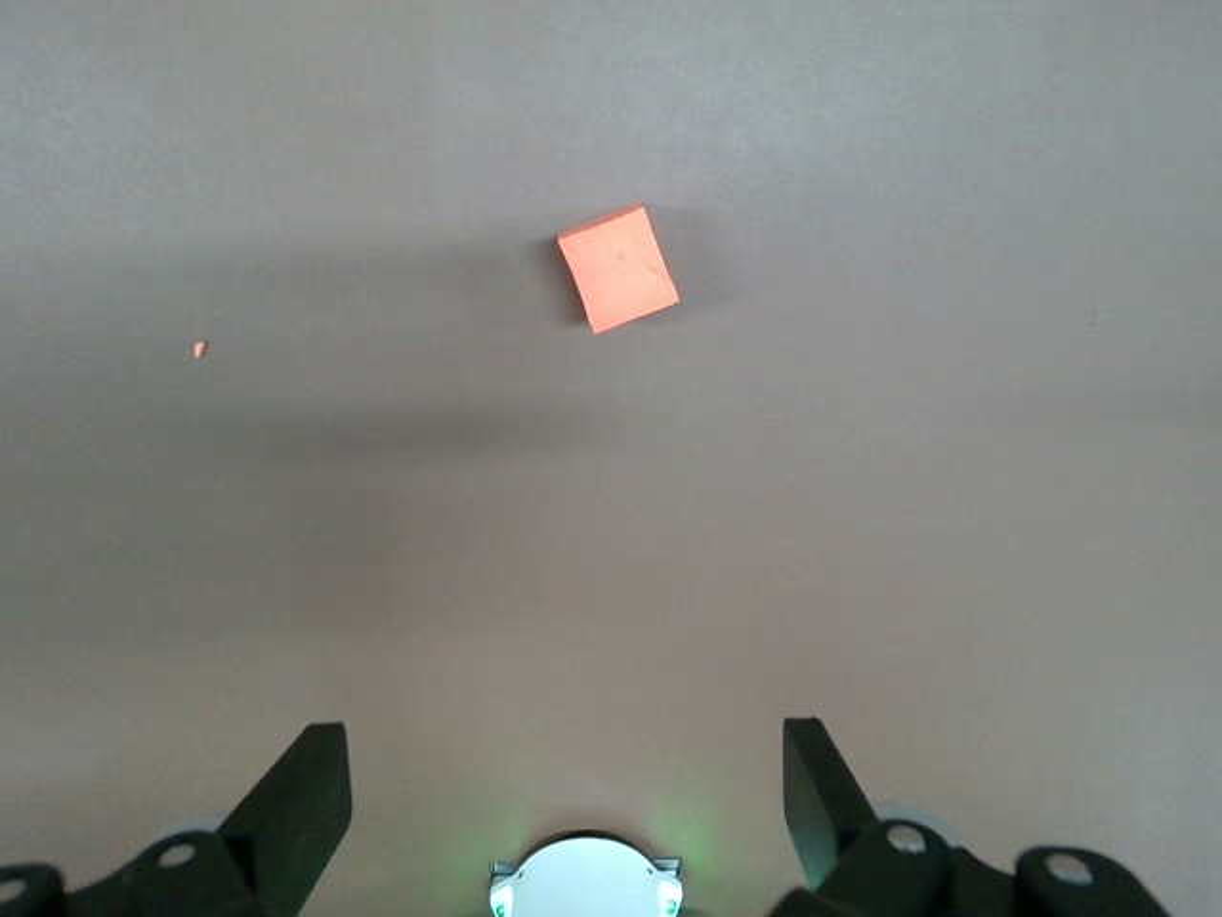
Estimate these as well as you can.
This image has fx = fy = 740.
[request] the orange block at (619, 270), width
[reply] roughly 5.9 cm
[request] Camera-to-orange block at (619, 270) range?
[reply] Somewhere near 46.7 cm.
